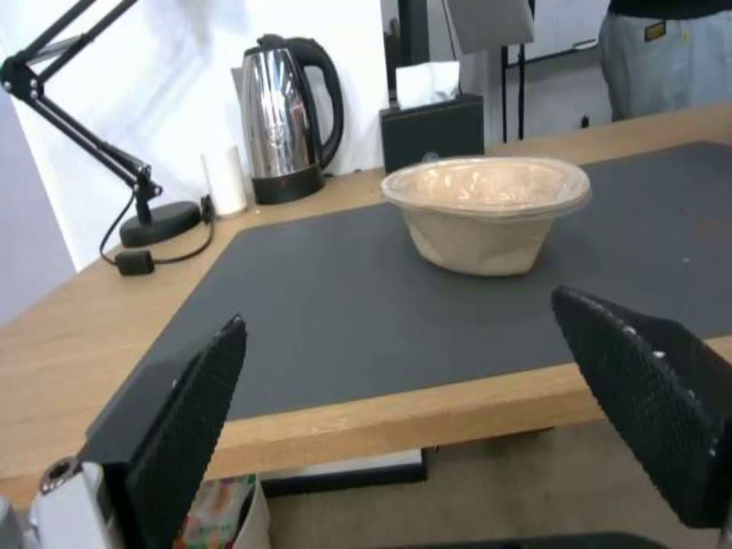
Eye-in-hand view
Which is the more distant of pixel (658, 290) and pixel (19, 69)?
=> pixel (19, 69)
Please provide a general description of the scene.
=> The view shows a light wooden table partly covered by a dark grey mat, with a beige bowl standing on the mat. An electric kettle, a black lamp base with a jointed arm, and a black tissue box are arranged towards the back of the table. Two black gripper fingers extend into the foreground, and part of a person is visible in the background.
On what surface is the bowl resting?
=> On the dark grey mat.
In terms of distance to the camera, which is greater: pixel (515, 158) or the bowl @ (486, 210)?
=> pixel (515, 158)
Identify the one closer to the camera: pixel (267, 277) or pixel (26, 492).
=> pixel (26, 492)
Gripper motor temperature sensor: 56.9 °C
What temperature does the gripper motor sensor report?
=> 56.9 °C
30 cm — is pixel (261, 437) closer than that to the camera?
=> yep
